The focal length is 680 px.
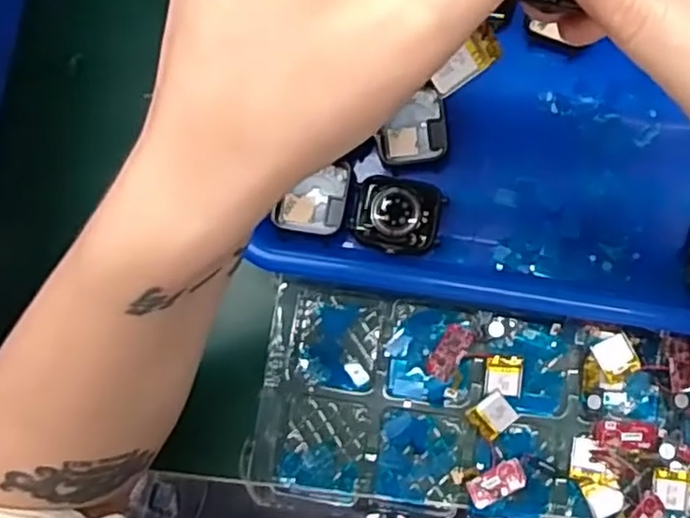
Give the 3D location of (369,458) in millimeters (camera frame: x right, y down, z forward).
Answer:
(15, 102, 345)

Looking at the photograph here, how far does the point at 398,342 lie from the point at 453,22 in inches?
8.86

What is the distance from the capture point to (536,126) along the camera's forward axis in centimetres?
34.8

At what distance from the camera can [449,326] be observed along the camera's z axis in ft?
1.14

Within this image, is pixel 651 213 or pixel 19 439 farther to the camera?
pixel 651 213

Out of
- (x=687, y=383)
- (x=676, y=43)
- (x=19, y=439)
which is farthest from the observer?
(x=687, y=383)

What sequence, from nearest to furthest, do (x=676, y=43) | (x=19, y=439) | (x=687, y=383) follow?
(x=676, y=43) → (x=19, y=439) → (x=687, y=383)

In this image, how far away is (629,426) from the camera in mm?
317

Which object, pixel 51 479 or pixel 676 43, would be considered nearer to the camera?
pixel 676 43

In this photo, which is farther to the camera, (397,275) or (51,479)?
(397,275)

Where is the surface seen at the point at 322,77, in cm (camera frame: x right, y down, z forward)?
(-0.3, -3.9, 15.0)

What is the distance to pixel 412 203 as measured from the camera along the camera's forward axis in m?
0.34

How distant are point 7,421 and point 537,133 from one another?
0.27 meters

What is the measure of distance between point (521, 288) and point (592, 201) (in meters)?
0.06

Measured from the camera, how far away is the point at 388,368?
0.35 meters

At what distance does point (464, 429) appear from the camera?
0.34m

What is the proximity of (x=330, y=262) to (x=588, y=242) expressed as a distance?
131mm

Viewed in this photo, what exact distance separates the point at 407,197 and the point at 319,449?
5.43 inches

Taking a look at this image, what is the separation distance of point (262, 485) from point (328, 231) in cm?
13.1

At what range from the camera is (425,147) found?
0.35 metres

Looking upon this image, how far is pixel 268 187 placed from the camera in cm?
16.9

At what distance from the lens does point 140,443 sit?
28.6 centimetres

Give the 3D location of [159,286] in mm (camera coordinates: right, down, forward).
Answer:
(-48, 8, 195)
